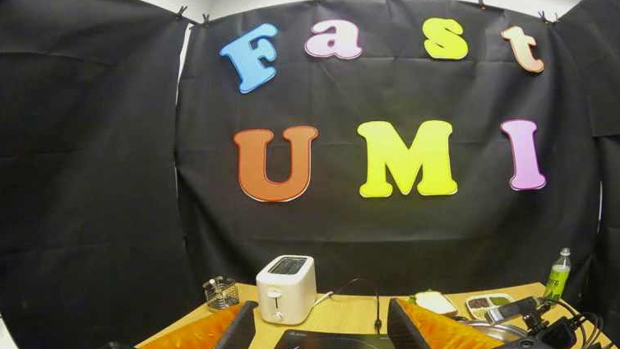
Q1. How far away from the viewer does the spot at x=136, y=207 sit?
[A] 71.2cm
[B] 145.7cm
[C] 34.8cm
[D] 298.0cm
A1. [A]

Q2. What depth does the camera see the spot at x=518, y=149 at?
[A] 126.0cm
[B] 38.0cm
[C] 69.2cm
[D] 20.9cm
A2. [C]

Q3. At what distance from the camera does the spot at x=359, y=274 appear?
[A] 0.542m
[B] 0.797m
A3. [B]

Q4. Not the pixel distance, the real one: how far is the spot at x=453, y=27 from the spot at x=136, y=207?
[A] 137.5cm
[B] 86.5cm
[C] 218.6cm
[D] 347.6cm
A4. [A]

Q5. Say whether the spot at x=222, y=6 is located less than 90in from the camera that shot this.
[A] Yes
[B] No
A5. [A]

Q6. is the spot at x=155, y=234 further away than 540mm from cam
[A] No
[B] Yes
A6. [B]

